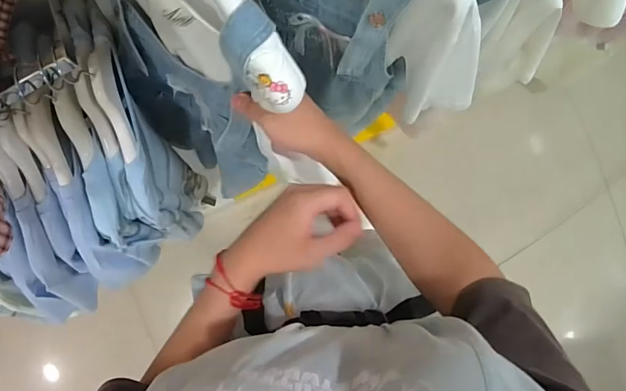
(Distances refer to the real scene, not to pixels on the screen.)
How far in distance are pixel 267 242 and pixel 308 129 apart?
0.352 feet

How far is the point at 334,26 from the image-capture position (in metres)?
0.47

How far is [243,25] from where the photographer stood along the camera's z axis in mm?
309

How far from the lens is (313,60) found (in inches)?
22.21

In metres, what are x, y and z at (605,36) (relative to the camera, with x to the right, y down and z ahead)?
(0.697, -0.330, 0.852)

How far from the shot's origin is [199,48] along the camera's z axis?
0.40m

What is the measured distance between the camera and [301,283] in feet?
1.51

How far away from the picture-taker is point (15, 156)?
45.5 centimetres

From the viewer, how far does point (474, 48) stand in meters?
0.41

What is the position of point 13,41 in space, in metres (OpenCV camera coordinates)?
(-0.421, -0.219, 0.525)

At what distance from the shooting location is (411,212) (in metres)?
0.38

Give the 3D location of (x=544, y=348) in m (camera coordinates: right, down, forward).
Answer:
(0.166, 0.107, 0.278)

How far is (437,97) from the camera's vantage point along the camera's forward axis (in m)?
0.49
